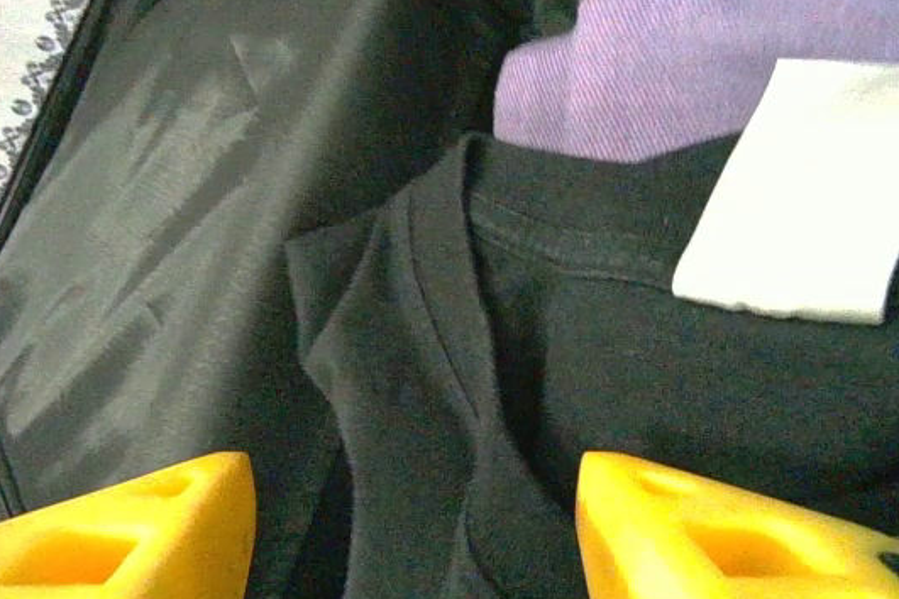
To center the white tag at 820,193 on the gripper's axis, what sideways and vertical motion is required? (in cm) 6.3 cm to the right, then 3.3 cm up
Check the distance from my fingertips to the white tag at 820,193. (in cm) 7.6 cm
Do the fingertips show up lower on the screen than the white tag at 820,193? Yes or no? Yes
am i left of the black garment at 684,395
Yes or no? Yes
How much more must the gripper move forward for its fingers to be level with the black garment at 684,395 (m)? 0.017 m
